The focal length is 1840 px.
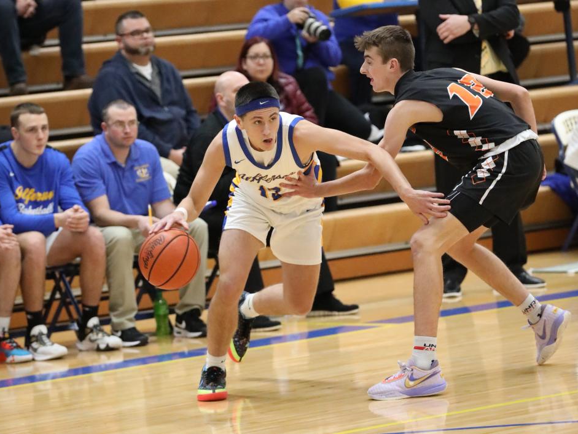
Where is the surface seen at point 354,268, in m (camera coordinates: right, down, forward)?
(0.58, 0.45, 16.34)

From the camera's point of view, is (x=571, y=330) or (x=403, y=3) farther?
(x=403, y=3)

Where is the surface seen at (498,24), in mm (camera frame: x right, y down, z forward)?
(1512, -1390, 13320)

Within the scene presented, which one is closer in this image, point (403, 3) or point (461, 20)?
point (461, 20)

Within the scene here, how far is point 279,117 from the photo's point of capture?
855 centimetres

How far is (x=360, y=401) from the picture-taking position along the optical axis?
798cm

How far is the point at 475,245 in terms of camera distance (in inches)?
360

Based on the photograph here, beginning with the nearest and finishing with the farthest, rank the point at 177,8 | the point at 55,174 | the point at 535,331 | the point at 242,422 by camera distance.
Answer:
1. the point at 242,422
2. the point at 535,331
3. the point at 55,174
4. the point at 177,8

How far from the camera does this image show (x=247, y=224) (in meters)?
8.91

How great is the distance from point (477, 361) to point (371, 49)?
175 cm

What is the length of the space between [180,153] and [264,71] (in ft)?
3.26

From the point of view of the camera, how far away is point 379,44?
27.6 ft

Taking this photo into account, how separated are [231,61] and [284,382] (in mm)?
9417

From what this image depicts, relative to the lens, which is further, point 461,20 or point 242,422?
point 461,20

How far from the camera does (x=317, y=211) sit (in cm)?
925

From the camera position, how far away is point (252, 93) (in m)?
8.32

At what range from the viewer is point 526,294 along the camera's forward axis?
30.1ft

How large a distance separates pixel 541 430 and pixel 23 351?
5.79 meters

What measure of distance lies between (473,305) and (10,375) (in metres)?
3.56

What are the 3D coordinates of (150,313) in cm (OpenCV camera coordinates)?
(-100, 70, 1341)

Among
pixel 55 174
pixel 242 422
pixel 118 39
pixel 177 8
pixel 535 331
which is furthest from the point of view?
pixel 177 8

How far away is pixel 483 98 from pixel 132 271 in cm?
452

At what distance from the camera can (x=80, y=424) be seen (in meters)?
7.98
